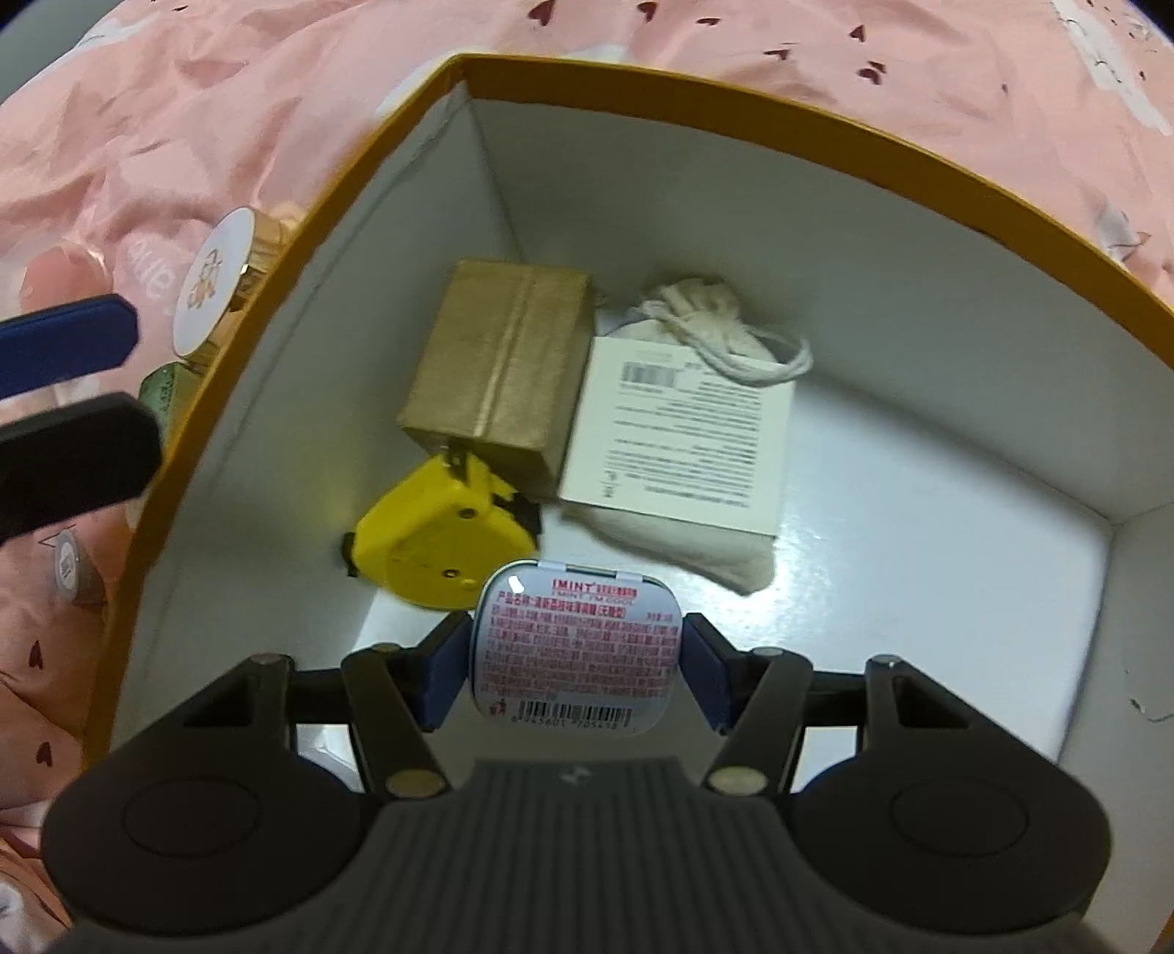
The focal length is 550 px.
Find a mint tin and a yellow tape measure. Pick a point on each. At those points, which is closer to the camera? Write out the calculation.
Mint tin: at (577, 646), depth ≈ 13.0 cm
Yellow tape measure: at (434, 547), depth ≈ 15.5 cm
Depths: 13.0 < 15.5
Answer: mint tin
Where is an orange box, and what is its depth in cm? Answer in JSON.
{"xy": [734, 96], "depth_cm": 9.8}
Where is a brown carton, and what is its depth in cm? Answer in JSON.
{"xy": [499, 366], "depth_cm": 14.6}
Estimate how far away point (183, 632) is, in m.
0.099
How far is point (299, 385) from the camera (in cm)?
11.7
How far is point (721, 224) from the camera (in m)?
0.142
